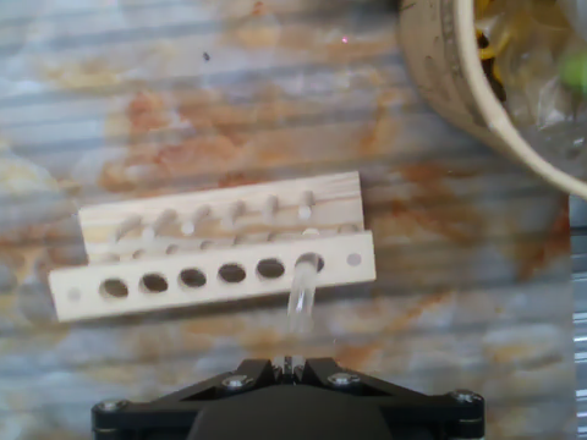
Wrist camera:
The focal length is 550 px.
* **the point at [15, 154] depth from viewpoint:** 47 centimeters
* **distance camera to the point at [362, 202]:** 47 centimeters
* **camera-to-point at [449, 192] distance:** 47 centimeters
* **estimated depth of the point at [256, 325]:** 50 centimeters
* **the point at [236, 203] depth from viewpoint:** 45 centimeters
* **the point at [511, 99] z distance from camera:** 39 centimeters
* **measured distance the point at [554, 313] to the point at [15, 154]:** 49 centimeters
